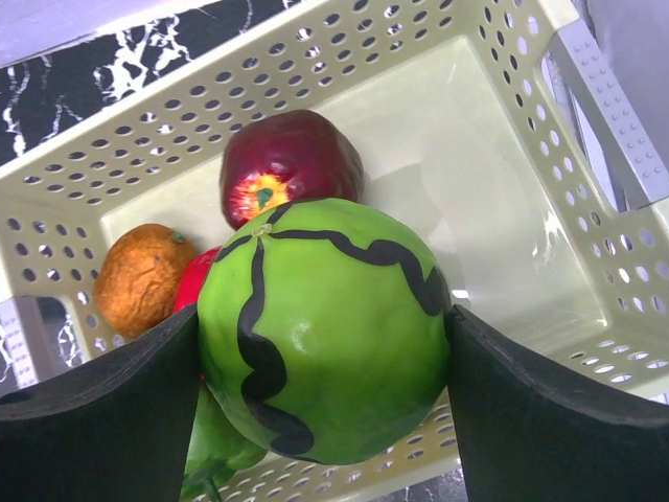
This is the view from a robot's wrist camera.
Prompt: To measure how far the green pepper near (213, 451) is from the gripper, holding the tape's zero end at the gripper, which way would the tape run as seen from the camera, left or right?
Response: left

Prompt: If the green pepper near (213, 451) and the green ball near (327, 325) were swept leftward together in the camera's view, which of the green pepper near (213, 451) or the green ball near (327, 325) would be at the back, liable to be bumped from behind?
Response: the green ball

Prompt: If the picture were flipped upside down, would the dark red apple near (291, 161) be below the green pepper near (213, 451)?
Response: yes

Prompt: In a camera coordinate system whose z axis points into the scene, would the green ball near (327, 325) sit at a higher z than the green pepper near (213, 451)?
Response: no

